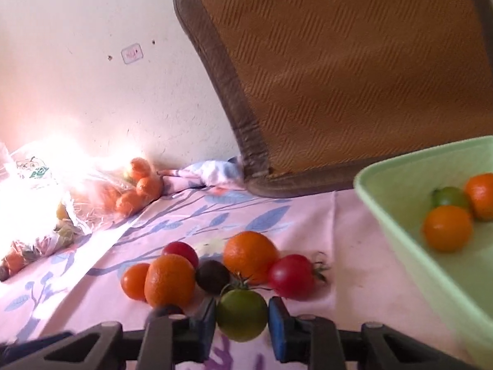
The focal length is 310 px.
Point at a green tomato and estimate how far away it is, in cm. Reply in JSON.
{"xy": [241, 314], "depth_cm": 13.3}
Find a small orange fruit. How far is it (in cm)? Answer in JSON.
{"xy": [448, 224], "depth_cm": 15.8}
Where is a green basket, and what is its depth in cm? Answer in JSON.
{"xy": [484, 286], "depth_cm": 13.7}
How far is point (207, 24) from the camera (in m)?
0.313
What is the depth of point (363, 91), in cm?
31.1
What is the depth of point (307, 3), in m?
0.272
